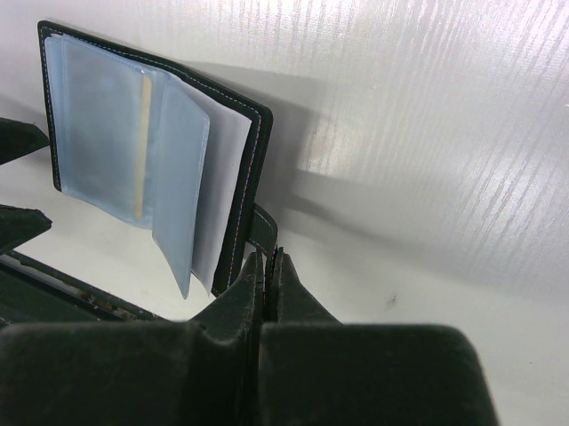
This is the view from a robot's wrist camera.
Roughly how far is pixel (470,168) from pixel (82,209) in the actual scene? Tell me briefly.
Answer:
Straight-line distance, pixel (470,168) to pixel (82,209): 9.4 inches.
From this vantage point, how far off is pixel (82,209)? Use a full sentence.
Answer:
Measured from the camera, pixel (82,209) is 9.5 inches away.
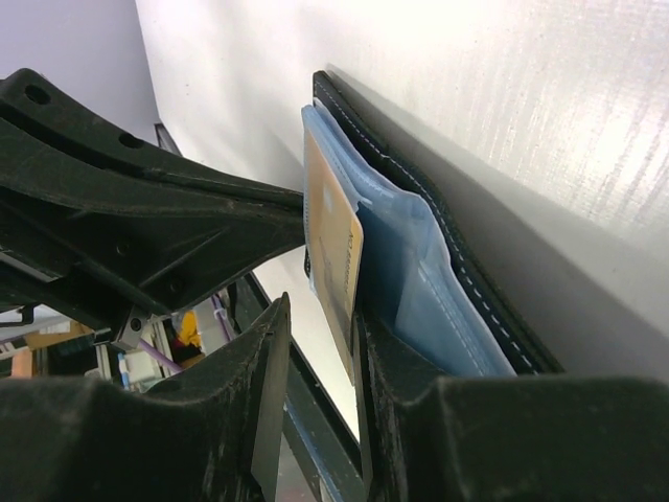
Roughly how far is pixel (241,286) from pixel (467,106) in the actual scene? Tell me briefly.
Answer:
Straight-line distance, pixel (241,286) to pixel (467,106): 13.0 inches.
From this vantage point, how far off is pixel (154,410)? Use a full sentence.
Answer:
Measured from the camera, pixel (154,410) is 1.7 inches away.
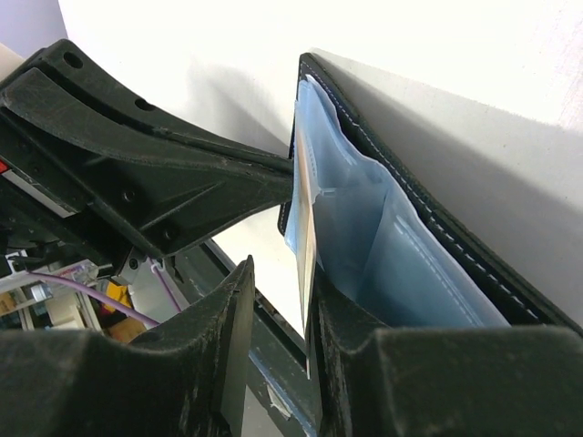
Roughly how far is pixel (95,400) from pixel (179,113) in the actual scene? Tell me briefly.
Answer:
Straight-line distance, pixel (95,400) to pixel (179,113): 10.9 inches.
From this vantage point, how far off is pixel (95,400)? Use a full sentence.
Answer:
Measured from the camera, pixel (95,400) is 1.4 inches away.
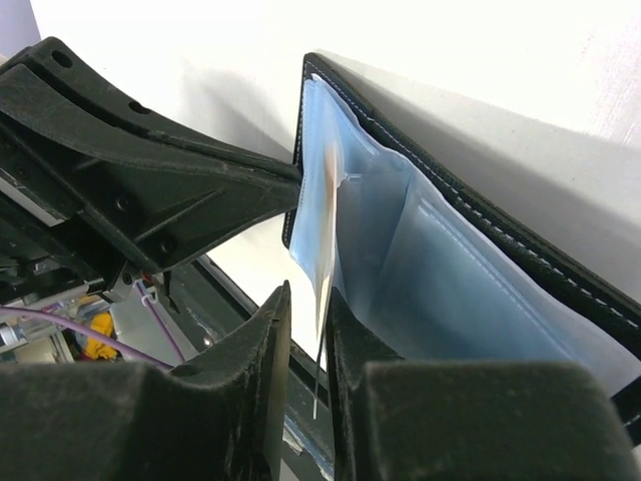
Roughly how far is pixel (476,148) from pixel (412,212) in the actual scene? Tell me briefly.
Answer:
Straight-line distance, pixel (476,148) to pixel (412,212): 1.1 inches.
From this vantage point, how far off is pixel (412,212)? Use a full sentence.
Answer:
Measured from the camera, pixel (412,212) is 5.1 inches away.
